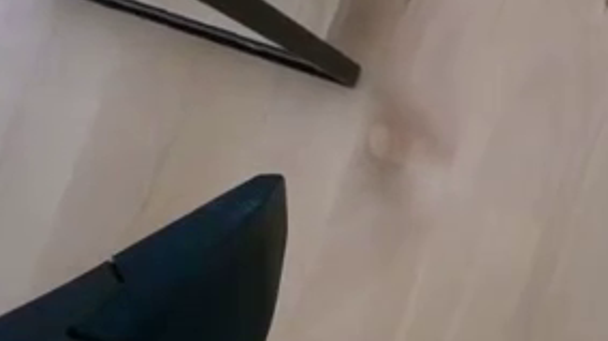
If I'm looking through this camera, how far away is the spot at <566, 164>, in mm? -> Roughly 285mm.
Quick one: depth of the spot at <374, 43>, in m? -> About 0.324m from the camera.
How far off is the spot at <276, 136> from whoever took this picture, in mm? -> Somewhere near 340mm.
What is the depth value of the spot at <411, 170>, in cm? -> 31.2cm.
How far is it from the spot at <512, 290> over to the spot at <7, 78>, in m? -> roughly 0.294m
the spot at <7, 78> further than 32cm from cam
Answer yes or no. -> yes
